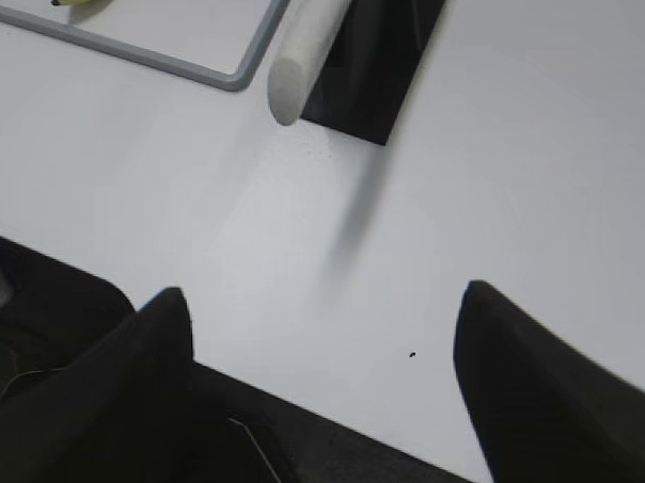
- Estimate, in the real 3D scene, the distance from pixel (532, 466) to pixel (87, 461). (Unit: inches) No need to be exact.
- around 3 inches
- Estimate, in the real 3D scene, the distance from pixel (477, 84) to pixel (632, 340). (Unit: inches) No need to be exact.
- around 8 inches
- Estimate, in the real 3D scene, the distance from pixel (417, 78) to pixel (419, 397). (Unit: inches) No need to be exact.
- around 9 inches
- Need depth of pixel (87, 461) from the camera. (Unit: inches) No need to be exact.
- around 3 inches
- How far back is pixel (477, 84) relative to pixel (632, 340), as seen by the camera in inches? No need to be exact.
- around 2 inches
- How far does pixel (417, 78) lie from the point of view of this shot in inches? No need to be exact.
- around 15 inches
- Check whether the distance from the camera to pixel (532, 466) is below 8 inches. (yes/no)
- yes
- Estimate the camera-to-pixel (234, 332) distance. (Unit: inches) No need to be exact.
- around 13 inches
